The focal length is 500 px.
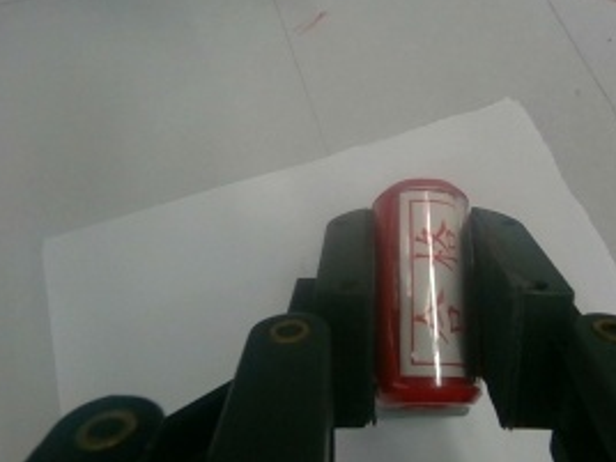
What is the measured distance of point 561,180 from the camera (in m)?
0.14

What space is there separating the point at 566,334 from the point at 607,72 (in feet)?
0.41

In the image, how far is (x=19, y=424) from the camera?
5.19 inches

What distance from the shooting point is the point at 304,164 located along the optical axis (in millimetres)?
149

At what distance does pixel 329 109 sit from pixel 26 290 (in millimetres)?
98

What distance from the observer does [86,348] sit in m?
0.14

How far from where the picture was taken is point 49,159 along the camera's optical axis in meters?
0.16

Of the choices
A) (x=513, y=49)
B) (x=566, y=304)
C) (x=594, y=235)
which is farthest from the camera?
(x=513, y=49)

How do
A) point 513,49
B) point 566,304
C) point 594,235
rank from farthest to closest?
point 513,49
point 594,235
point 566,304

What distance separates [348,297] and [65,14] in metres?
0.16

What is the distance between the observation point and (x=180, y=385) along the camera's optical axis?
130mm

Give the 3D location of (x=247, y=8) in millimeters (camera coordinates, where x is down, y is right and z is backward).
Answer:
(-76, -20, -174)

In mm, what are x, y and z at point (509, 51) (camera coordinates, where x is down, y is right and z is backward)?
(-60, 67, -158)

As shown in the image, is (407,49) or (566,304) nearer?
(566,304)

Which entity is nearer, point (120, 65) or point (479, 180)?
point (479, 180)

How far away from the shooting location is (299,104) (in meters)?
0.16

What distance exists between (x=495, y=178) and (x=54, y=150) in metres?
0.13

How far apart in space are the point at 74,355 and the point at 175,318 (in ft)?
0.09

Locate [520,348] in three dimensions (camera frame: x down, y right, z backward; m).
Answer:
(0.017, 0.031, -0.070)

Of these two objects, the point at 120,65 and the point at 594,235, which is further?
the point at 120,65

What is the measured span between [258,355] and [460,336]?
36 mm

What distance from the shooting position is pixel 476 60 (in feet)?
0.52

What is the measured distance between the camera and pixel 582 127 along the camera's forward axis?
14.6cm
